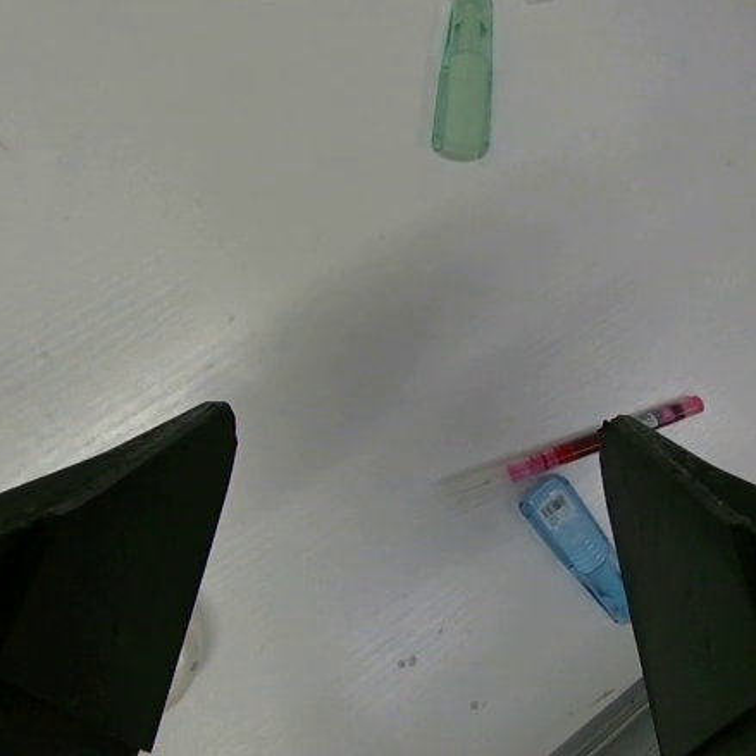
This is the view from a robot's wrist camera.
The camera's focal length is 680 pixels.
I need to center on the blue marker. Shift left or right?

Right.

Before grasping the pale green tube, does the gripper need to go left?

No.

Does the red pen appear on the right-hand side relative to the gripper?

Yes.

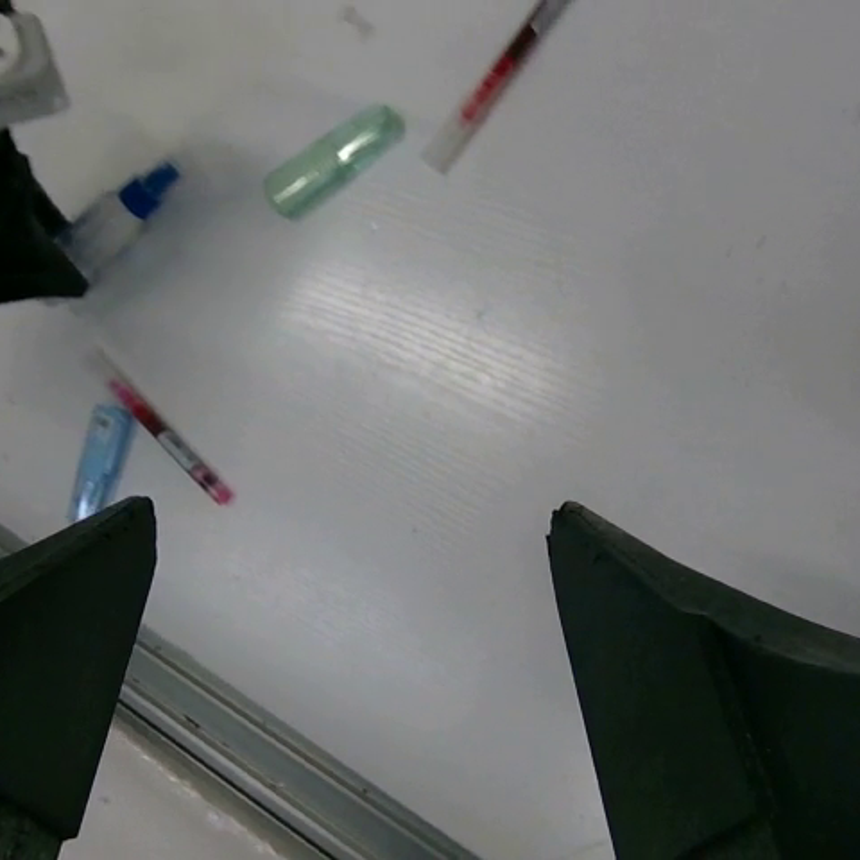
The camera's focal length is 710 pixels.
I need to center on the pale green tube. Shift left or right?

Left.

